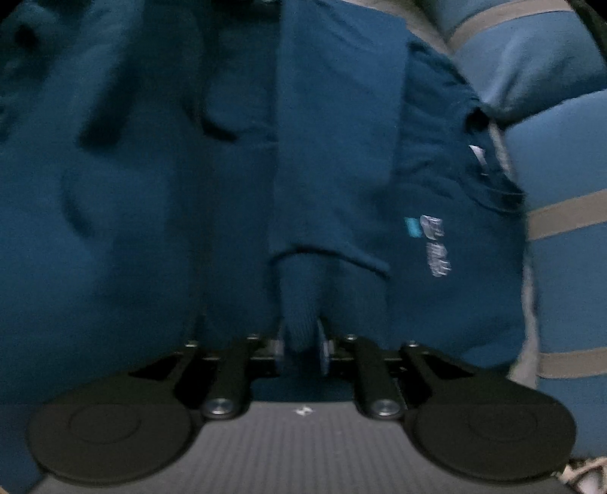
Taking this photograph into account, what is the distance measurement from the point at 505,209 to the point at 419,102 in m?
0.174

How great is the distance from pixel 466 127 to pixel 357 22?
0.665ft

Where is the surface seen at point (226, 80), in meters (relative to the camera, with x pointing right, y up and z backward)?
(-0.066, 0.153, -0.205)

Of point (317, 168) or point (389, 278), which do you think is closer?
point (317, 168)

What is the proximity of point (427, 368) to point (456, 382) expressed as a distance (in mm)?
11

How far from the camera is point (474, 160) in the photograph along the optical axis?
0.306 metres

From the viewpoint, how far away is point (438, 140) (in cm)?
29.4

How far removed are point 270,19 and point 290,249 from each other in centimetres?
26.3

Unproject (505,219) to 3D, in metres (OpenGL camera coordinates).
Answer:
(0.258, 0.048, -0.290)

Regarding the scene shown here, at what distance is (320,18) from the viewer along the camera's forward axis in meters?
0.246

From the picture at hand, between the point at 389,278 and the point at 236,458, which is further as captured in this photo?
the point at 389,278

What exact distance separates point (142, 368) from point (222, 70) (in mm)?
242

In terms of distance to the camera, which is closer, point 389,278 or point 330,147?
point 330,147

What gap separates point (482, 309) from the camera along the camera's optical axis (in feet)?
0.843

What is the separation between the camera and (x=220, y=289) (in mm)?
180

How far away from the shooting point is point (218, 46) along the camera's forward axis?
0.204 meters

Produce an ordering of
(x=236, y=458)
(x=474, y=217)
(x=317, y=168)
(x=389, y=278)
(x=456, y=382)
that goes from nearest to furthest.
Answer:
(x=236, y=458) < (x=456, y=382) < (x=317, y=168) < (x=389, y=278) < (x=474, y=217)

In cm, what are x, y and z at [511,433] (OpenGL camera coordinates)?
(4.3, -3.6, -3.7)

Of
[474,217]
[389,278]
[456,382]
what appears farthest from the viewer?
[474,217]

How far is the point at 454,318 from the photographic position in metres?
0.245

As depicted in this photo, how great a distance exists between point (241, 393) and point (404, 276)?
207mm

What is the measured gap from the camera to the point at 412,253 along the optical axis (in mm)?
248

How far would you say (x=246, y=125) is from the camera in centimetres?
20.6
